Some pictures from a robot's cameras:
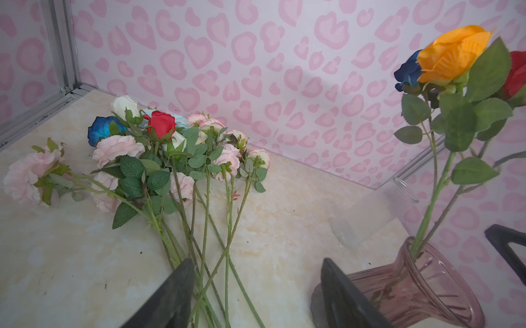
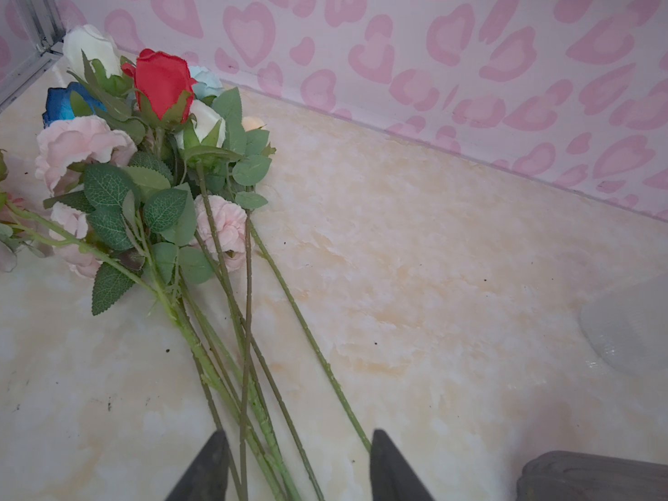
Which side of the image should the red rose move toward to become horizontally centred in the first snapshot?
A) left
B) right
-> B)
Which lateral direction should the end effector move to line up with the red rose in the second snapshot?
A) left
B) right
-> A)
